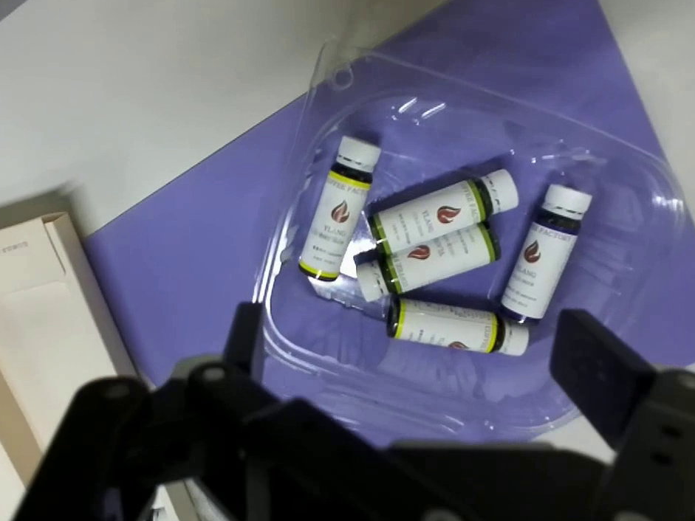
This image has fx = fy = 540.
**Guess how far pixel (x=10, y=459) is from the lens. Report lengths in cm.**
Approximately 33.2 centimeters.

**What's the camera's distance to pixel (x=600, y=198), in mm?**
Maybe 314 millimeters.

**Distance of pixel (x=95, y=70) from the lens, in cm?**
I'd estimate 28.8 centimeters.

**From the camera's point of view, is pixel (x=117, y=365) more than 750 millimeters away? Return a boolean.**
False

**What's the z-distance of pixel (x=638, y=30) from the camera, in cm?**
It's 29.1 centimeters away.

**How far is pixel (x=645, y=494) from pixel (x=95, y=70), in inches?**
Approximately 12.1 inches.

